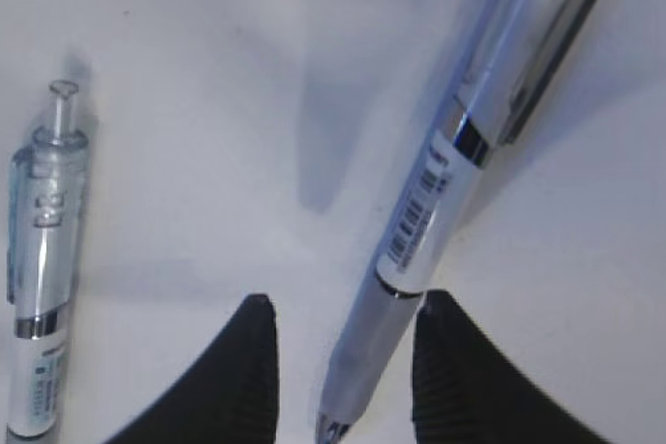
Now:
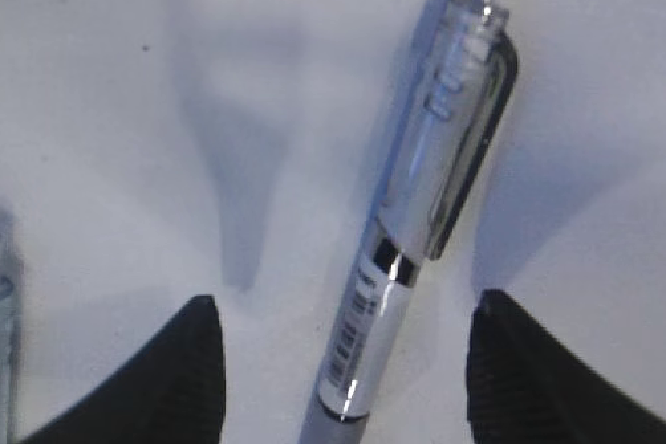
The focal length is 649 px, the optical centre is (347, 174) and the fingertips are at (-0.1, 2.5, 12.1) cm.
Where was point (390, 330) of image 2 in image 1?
[457, 208]
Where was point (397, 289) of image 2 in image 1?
[469, 169]
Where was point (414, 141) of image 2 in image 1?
[507, 13]
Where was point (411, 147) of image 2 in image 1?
[503, 20]
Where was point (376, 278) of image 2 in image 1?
[448, 156]
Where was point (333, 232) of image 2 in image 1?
[406, 109]
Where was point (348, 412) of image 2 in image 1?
[404, 289]
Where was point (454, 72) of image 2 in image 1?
out of view
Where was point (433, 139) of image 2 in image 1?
[527, 12]
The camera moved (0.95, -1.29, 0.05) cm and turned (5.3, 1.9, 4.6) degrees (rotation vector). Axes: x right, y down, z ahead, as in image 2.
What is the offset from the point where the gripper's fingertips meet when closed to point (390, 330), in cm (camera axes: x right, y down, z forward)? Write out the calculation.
Match in image 1: (457, 208)
Lens distortion: small
Corrected for the turn = (457, 208) rotated by (-5.3, -1.9, -4.6) degrees = (441, 260)
Parallax in y = 260 - 330 = -70 px
Pixels from centre = 260 - 174 = 86 px
Depth = (focal length * move down - pixels from centre * move ahead) / parallax = (649 * (-1.29) - 86 * 0.05) / (-70) = (-837.21 - 4.3) / (-70) = -841.51 / (-70) = 12.0 cm
Right of the camera = (x - centre x) * depth / focal length = (390 - 347) * 12.0 / 649 = 0.8 cm
Down from the camera = (y - centre y) * depth / focal length = (330 - 174) * 12.0 / 649 = 2.9 cm
From the fingertips = (right, down, depth) - fingertips = (0.8, 2.9, 12.0) - (-0.1, 2.5, 12.1) = (0.9, 0.4, -0.1) cm
Between the fingers? yes
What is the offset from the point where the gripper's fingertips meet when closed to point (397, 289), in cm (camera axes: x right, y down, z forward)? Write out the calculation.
Match in image 1: (469, 169)
Lens distortion: small
Corrected for the turn = (469, 169) rotated by (-5.3, -1.9, -4.6) degrees = (449, 220)
Parallax in y = 220 - 289 = -69 px
Pixels from centre = 220 - 174 = 46 px
Depth = (focal length * move down - pixels from centre * move ahead) / parallax = (649 * (-1.29) - 46 * 0.05) / (-69) = (-837.21 - 2.3) / (-69) = -839.51 / (-69) = 12.2 cm
Right of the camera = (x - centre x) * depth / focal length = (397 - 347) * 12.2 / 649 = 0.9 cm
Down from the camera = (y - centre y) * depth / focal length = (289 - 174) * 12.2 / 649 = 2.2 cm
From the fingertips = (right, down, depth) - fingertips = (0.9, 2.2, 12.2) - (-0.1, 2.5, 12.1) = (1.0, -0.3, 0.1) cm
Between the fingers? yes
